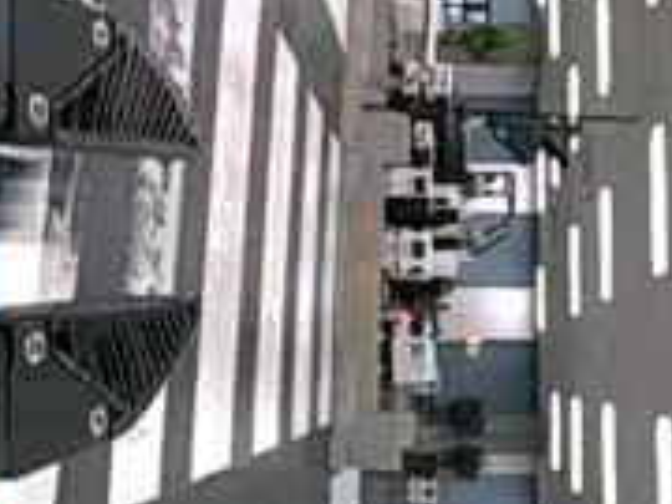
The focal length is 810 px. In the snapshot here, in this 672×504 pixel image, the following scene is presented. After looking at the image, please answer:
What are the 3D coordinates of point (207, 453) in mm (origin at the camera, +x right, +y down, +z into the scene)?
(-496, 804, 3355)

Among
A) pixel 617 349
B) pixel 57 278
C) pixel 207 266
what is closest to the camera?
pixel 57 278

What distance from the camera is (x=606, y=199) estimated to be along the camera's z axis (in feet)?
27.73

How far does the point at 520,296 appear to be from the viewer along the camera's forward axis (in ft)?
40.71

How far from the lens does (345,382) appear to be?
6.77 metres

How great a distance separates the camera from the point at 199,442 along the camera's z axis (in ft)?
10.65

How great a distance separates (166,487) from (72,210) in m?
1.16

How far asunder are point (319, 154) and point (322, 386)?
5.529 feet

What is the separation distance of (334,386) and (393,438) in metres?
0.78

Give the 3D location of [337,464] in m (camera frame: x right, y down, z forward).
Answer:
(0.041, 1.682, 6.506)

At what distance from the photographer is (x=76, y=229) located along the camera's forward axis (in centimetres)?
221.8

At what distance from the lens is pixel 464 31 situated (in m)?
11.28

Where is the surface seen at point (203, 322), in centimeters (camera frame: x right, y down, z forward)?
(-49.9, 27.4, 326.9)

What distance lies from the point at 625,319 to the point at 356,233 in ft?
9.16

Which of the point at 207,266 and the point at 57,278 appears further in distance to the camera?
the point at 207,266

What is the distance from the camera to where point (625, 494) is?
727.5 cm

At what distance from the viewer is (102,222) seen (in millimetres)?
2363

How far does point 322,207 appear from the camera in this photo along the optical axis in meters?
5.80

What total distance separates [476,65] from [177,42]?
29.422 ft

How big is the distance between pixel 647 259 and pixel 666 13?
2.13 meters

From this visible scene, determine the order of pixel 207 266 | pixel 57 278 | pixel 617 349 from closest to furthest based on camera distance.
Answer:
1. pixel 57 278
2. pixel 207 266
3. pixel 617 349
